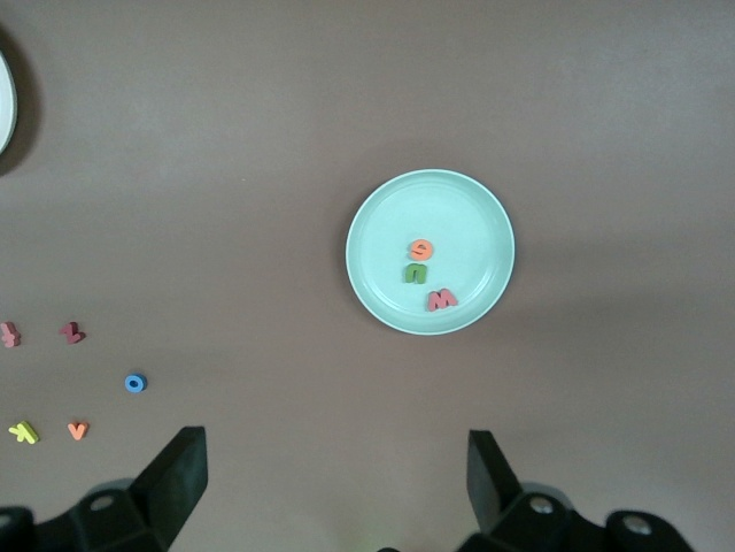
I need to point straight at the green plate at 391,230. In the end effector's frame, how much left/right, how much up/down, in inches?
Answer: Shift 1.5 in to the right and 2.9 in up.
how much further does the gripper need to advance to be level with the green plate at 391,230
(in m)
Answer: About 0.382 m along the axis.
